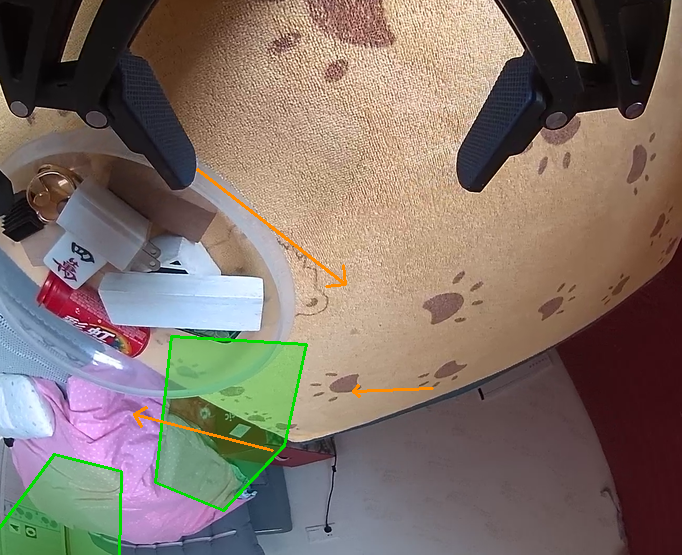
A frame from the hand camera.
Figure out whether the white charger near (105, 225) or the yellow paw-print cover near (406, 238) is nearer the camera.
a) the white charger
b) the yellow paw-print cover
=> a) the white charger
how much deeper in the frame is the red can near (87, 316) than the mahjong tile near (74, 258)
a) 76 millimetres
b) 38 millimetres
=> b) 38 millimetres
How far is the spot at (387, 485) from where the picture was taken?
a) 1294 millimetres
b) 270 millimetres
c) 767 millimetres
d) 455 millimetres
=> a) 1294 millimetres
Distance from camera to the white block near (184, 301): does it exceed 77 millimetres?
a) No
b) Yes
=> b) Yes
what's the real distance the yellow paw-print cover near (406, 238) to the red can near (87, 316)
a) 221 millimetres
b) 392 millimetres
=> a) 221 millimetres
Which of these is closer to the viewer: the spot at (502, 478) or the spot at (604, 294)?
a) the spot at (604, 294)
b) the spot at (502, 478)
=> a) the spot at (604, 294)
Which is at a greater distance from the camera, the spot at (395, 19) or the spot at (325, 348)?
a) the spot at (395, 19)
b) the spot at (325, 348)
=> b) the spot at (325, 348)
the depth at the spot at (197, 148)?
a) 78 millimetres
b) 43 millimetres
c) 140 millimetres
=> c) 140 millimetres
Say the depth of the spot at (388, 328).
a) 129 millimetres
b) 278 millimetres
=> b) 278 millimetres
